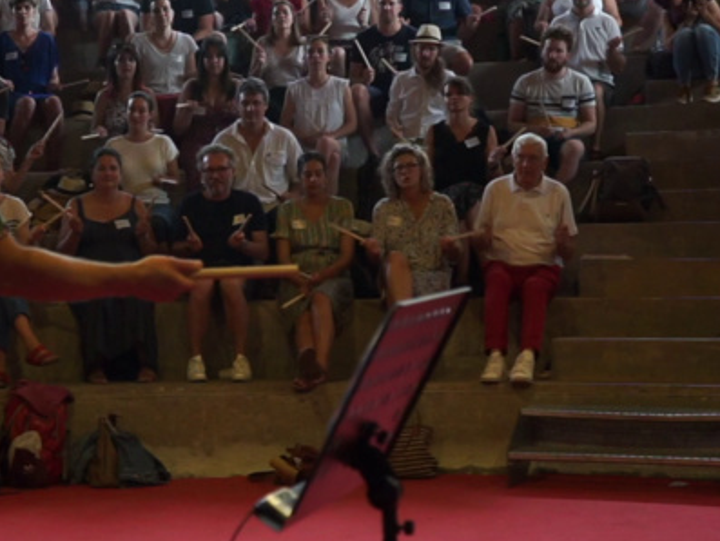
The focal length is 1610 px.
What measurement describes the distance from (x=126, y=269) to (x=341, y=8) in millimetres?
9165

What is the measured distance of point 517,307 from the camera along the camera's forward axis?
28.4 feet

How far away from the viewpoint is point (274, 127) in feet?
31.9

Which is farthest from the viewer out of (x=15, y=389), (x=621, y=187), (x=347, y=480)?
(x=621, y=187)

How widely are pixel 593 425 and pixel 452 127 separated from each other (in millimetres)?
2500

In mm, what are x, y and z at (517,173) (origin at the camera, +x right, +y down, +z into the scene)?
(820, -507, 8563)

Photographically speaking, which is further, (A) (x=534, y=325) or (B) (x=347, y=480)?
(A) (x=534, y=325)

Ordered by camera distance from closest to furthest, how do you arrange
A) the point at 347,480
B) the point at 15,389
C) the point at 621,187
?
the point at 347,480 → the point at 15,389 → the point at 621,187

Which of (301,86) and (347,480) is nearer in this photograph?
(347,480)

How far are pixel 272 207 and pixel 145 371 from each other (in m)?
1.48

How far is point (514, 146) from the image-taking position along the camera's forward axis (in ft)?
29.0

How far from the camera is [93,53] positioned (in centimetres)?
1227

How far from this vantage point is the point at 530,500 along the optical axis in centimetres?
726

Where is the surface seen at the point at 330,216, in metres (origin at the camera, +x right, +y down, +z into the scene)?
(-0.15, -0.28, 8.50)

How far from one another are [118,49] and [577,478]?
4760 mm

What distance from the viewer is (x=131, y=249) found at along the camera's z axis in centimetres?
864

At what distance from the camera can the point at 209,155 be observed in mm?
8809

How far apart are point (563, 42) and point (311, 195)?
233cm

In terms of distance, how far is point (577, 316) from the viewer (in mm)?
8557

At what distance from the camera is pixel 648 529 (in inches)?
257

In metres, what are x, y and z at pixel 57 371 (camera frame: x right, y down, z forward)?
(-1.63, 0.54, 8.61)

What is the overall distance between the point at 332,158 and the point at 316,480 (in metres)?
7.44

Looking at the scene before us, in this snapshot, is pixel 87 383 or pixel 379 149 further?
pixel 379 149
